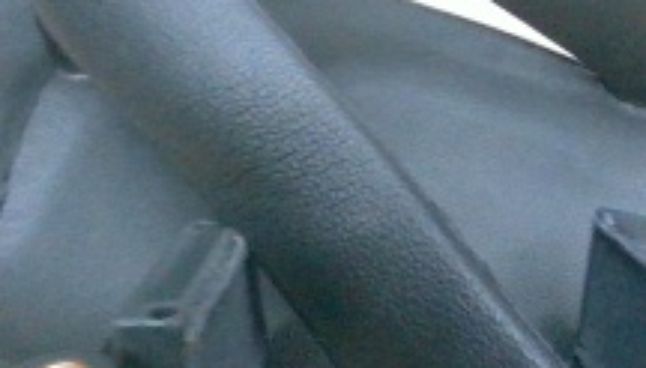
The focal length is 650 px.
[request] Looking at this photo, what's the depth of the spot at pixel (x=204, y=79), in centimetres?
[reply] Around 8.1 centimetres
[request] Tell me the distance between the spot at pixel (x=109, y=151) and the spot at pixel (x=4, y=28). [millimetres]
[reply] Around 42 millimetres
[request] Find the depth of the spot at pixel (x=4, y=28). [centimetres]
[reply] Around 15.0 centimetres
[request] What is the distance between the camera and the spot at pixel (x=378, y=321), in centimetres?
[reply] Around 7.4 centimetres
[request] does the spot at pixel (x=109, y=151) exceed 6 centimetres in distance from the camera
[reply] Yep
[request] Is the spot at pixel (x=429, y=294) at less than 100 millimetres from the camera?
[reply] Yep
